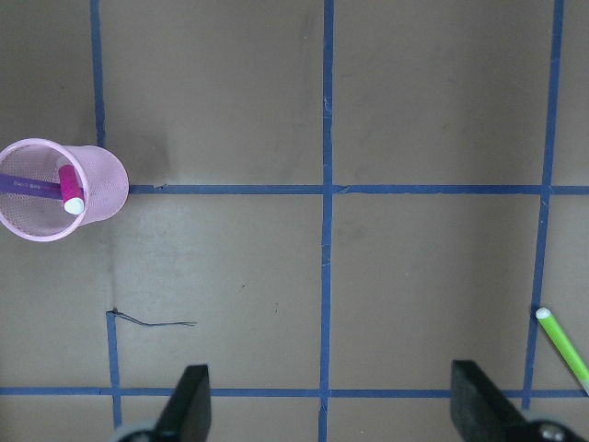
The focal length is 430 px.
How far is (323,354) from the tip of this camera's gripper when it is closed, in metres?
0.354

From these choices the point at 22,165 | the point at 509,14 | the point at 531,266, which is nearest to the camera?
the point at 22,165

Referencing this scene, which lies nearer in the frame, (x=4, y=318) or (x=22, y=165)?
(x=22, y=165)

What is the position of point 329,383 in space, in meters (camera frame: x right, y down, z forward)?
(0.038, 0.192, 0.505)

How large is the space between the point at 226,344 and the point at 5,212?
0.263m

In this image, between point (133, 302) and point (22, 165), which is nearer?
point (22, 165)

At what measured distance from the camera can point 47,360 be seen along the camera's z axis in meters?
0.504

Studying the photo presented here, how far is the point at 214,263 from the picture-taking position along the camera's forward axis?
48.5 cm

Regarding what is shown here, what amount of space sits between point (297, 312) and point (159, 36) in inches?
13.21

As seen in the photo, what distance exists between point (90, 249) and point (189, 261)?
11.2 cm

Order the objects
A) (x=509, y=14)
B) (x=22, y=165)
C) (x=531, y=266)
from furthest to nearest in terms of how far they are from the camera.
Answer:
(x=531, y=266) > (x=509, y=14) > (x=22, y=165)

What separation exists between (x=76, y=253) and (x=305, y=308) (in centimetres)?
26.6

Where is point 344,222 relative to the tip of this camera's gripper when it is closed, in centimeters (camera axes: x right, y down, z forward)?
(4.2, -5.6, 31.7)

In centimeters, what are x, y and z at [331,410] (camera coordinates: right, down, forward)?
(4.2, 22.5, 51.0)

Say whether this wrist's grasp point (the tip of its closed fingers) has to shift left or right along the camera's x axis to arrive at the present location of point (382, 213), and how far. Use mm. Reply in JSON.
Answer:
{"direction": "right", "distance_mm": 84}

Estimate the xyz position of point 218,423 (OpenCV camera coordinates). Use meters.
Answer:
(-0.093, 0.243, 0.514)

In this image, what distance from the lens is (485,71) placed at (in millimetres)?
452

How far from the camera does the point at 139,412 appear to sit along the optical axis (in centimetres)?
51.3

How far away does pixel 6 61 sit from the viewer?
1.488ft

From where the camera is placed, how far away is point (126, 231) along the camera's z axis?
48.0 centimetres

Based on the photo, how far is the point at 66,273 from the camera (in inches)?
19.20

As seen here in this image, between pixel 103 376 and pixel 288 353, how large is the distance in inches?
8.71

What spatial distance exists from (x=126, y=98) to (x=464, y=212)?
388 millimetres

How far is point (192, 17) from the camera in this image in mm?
446

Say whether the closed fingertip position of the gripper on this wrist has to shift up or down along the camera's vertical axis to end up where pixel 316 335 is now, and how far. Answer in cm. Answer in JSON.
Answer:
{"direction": "down", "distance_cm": 7.5}

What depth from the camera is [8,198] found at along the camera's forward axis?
39.3 cm
